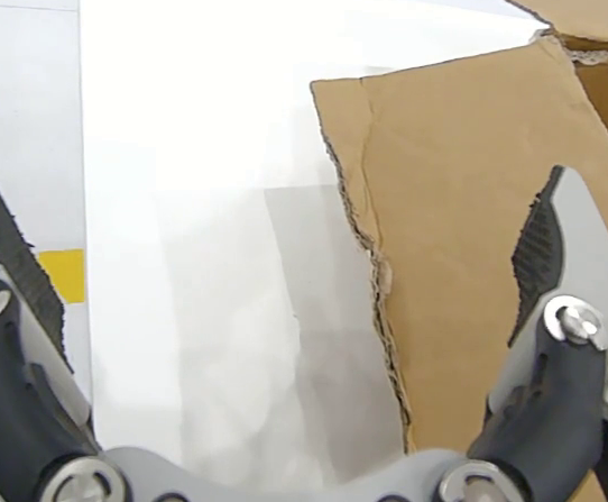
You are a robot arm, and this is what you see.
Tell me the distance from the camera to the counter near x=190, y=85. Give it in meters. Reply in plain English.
0.346 m, roughly.

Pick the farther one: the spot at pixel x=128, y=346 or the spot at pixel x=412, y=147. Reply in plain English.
The farther one is the spot at pixel x=128, y=346.

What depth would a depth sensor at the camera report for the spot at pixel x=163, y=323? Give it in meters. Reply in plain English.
Estimated at 0.279 m.

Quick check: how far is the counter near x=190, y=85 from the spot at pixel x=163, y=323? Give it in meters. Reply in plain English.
It's about 0.160 m.

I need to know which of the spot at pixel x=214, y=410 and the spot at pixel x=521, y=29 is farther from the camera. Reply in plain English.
the spot at pixel x=521, y=29

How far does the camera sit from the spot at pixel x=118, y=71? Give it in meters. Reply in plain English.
I'd estimate 0.328 m.

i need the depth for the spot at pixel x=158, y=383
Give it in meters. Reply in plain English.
The depth is 0.268 m.

